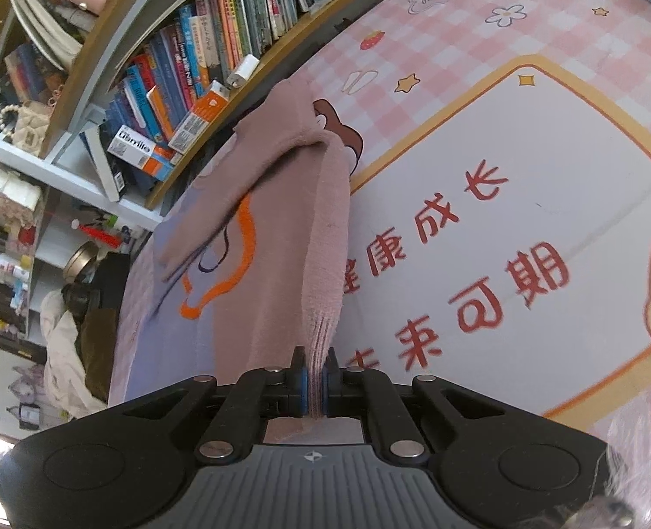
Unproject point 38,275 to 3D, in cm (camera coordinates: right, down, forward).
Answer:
(-110.3, 2.7, 88.9)

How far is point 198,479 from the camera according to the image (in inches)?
1.70

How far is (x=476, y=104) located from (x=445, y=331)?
0.153 metres

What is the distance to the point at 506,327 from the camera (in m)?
0.130

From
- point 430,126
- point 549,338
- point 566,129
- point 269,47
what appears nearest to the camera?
point 549,338

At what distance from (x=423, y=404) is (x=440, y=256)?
10.7cm

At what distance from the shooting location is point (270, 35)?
453 mm

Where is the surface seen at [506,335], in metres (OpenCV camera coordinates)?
(0.083, 0.031, 0.128)

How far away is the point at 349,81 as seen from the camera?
1.032ft

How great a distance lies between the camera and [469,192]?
17.0cm

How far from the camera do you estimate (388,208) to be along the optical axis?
0.209 m

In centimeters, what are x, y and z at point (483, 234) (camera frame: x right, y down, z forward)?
(8.3, -1.6, 15.6)

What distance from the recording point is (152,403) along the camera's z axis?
0.226 ft

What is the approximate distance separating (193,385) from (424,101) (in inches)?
9.52

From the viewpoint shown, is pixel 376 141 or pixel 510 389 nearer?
pixel 510 389

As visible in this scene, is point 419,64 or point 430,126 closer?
point 430,126

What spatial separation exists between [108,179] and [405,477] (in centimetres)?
67.6

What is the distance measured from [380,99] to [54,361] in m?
0.944

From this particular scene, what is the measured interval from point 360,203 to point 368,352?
0.347 ft

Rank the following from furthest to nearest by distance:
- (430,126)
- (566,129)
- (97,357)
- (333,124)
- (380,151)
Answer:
(97,357), (333,124), (380,151), (430,126), (566,129)

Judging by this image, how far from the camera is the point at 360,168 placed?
24.3 centimetres

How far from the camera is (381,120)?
0.816 feet

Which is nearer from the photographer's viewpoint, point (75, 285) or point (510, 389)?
point (510, 389)
